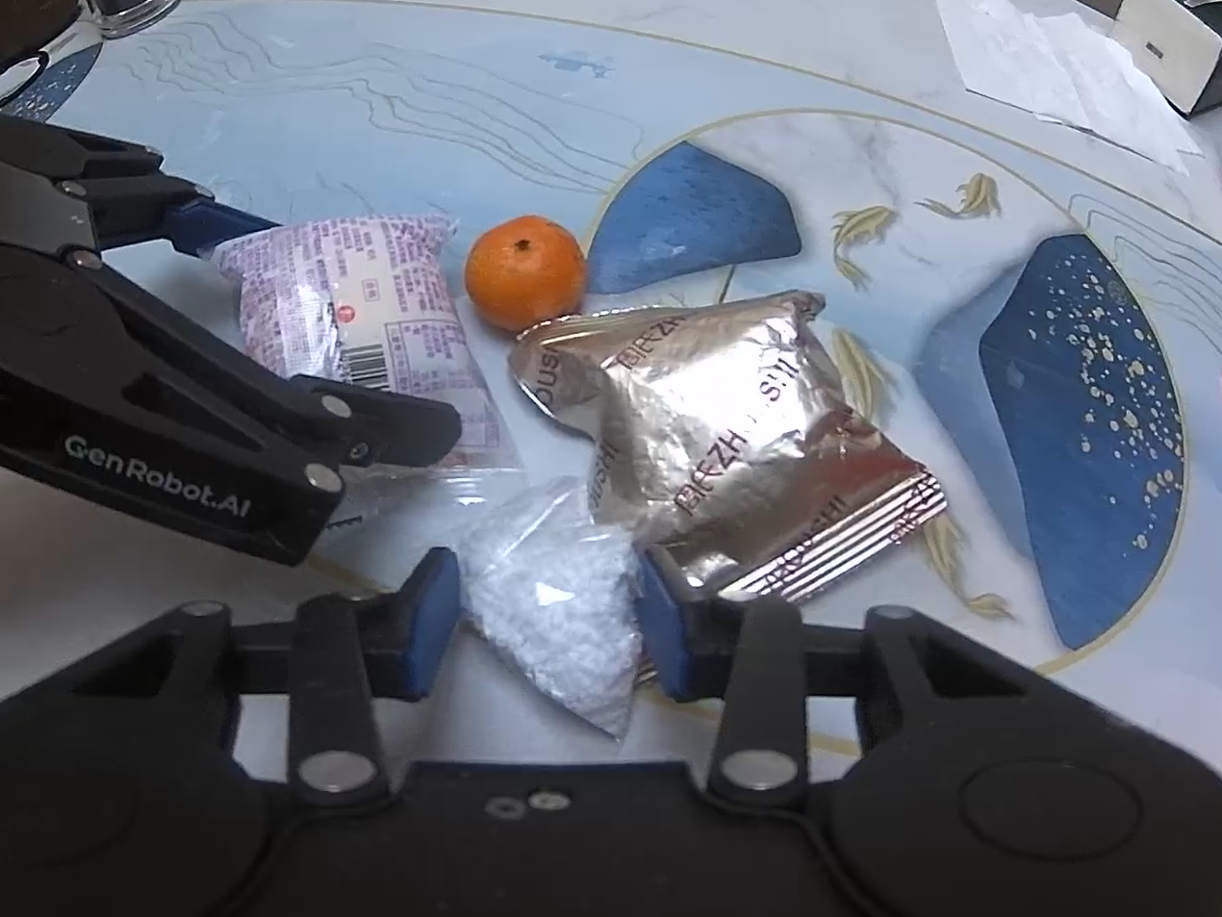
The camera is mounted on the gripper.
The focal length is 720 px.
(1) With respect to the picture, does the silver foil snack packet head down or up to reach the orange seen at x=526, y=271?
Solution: up
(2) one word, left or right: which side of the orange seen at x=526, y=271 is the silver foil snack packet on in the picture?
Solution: right
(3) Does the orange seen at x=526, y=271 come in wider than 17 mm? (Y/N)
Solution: Y
